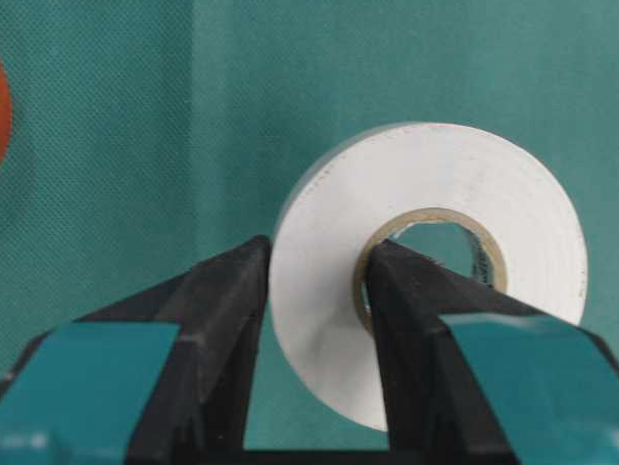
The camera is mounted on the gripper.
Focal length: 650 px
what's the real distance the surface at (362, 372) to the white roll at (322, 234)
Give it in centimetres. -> 3.5 centimetres
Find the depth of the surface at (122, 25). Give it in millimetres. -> 207 millimetres
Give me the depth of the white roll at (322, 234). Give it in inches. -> 5.6 inches
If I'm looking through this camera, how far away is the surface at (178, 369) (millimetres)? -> 81 millimetres
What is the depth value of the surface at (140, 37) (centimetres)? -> 20.9 centimetres
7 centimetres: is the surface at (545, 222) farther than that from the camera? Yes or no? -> Yes
